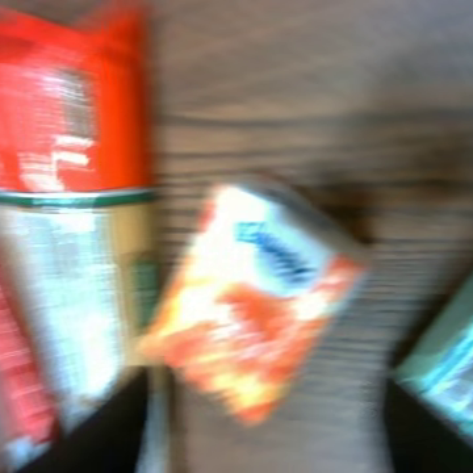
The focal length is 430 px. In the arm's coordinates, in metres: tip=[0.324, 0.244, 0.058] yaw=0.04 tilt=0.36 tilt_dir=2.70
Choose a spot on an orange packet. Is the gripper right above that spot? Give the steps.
Orange packet: pixel (248, 309)
Spot straight below the gripper: (307, 314)
Error right in the picture ~ -0.019 m
Error up in the picture ~ -0.001 m
Picture right, in the arm's axes = (cos(yaw), sin(yaw)) = (cos(0.04), sin(0.04)) = (0.999, 0.040)
Picture up, in the arm's axes = (-sin(yaw), cos(yaw)) = (-0.040, 0.999)
Move = error right * picture right + error up * picture up = -0.019 * (0.999, 0.040) + (-0.001) * (-0.040, 0.999) = (-0.019, -0.002) m
Target = tip + move = (0.324, 0.244) + (-0.019, -0.002) = (0.305, 0.242) m
Distance to move = sqrt((-0.019)**2 + (-0.002)**2) = 0.019 m
Lined up (within 0.02 m)? 0.019 < 0.02, so yes
